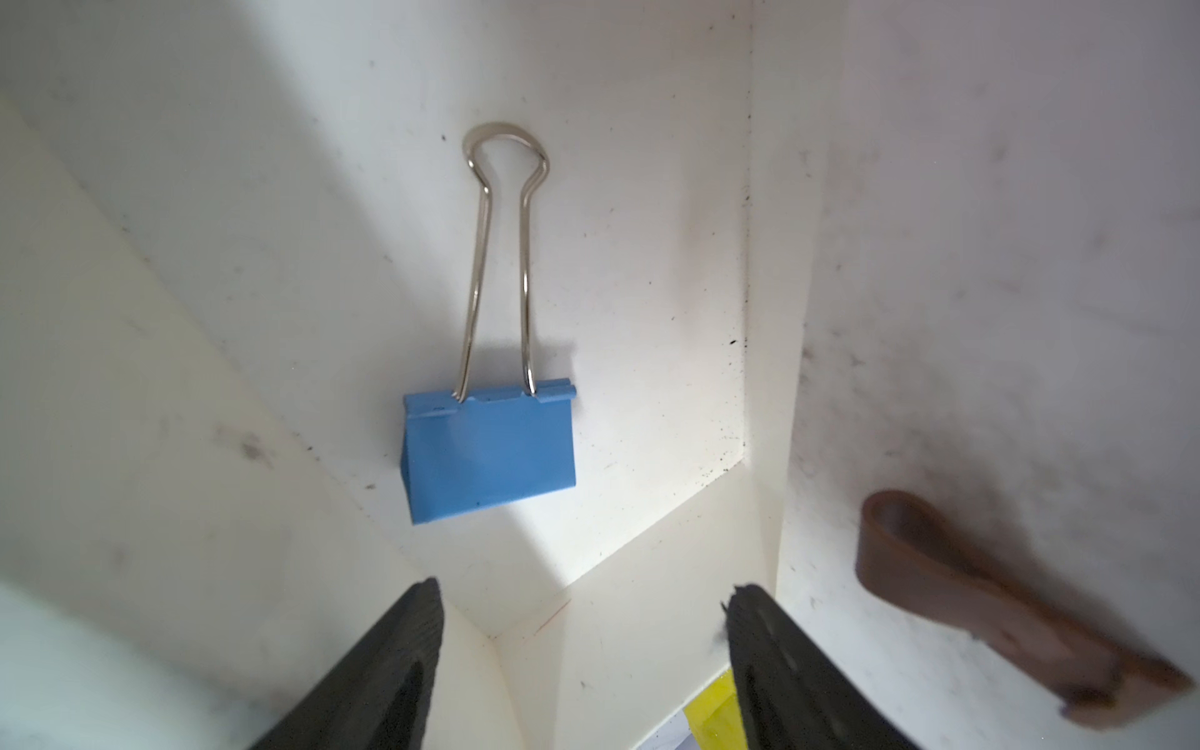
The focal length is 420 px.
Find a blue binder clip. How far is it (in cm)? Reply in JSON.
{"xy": [489, 444], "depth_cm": 12.8}
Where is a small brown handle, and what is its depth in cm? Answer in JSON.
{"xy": [919, 566], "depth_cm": 7.2}
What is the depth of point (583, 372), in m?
0.155
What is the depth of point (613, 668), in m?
0.183
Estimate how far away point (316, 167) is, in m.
0.095
